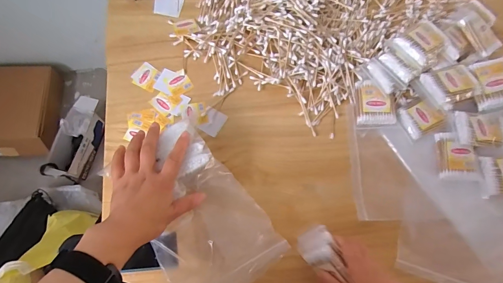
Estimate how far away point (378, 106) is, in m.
0.466
